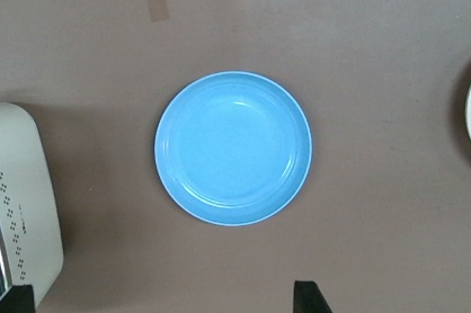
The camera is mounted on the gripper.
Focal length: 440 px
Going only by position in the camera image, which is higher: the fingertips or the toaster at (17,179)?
the toaster at (17,179)
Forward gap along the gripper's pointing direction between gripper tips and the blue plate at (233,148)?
40.7cm
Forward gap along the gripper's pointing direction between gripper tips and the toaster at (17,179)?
29.4cm
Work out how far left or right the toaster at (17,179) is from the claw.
left: 17.7cm
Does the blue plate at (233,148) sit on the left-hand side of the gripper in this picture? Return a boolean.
false
